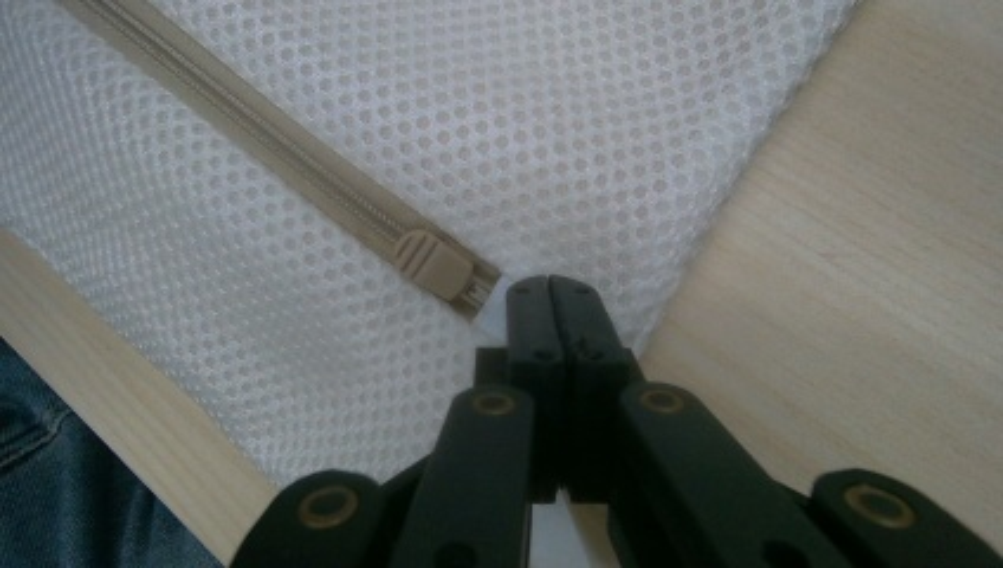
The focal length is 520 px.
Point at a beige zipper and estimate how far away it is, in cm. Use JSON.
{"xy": [436, 263], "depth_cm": 10.0}
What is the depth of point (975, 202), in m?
0.100
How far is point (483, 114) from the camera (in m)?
0.119
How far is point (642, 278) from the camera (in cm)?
9.5
